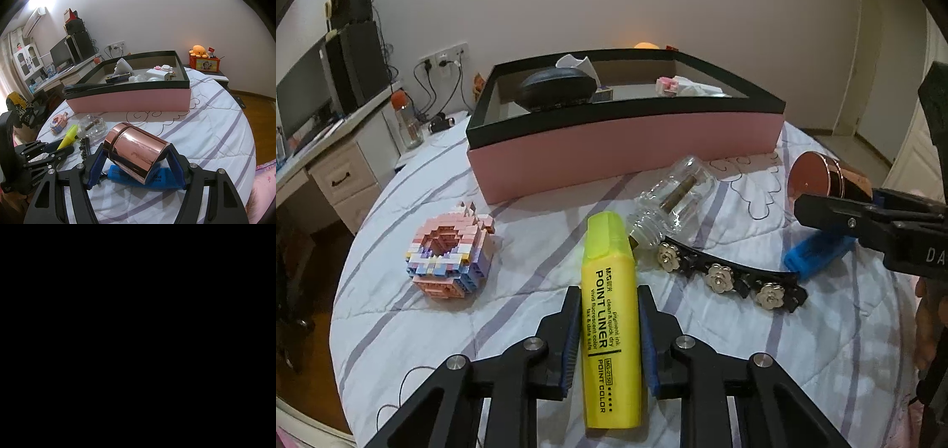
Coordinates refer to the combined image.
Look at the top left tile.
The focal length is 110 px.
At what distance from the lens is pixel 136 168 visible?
74 mm

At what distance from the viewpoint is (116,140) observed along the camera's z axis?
8.8 centimetres

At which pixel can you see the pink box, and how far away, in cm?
(131, 101), 18.5 cm

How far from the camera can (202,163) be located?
0.10 metres

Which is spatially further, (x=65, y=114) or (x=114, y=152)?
(x=65, y=114)

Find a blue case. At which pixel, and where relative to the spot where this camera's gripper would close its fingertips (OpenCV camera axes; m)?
[155,179], offset (0.020, 0.028, -0.032)

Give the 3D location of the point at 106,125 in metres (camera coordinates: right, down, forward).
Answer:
(-0.053, 0.015, 0.191)

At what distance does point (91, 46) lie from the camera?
100.8 cm

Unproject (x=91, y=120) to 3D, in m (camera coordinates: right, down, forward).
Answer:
(-0.078, 0.005, 0.177)

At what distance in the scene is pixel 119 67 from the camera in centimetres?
28.7

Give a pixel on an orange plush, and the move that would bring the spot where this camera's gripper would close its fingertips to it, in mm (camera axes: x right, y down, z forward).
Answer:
[198,50], offset (602, -681, 610)

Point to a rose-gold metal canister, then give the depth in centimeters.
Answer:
(136,152), 7.8 centimeters

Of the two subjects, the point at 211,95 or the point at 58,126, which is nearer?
the point at 211,95

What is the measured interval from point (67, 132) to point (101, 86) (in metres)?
0.13

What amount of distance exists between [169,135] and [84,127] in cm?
14.4

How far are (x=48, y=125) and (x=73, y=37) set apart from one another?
1.06 m

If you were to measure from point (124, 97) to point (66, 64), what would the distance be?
169.6cm

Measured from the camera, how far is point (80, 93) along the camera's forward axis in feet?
0.65

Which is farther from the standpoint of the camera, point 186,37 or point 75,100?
point 186,37

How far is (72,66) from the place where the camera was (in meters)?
0.96

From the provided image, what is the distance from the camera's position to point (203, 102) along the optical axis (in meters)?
0.17

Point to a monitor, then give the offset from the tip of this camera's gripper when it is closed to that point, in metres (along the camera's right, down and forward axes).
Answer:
(60, 57), offset (-1.099, -0.928, 0.941)
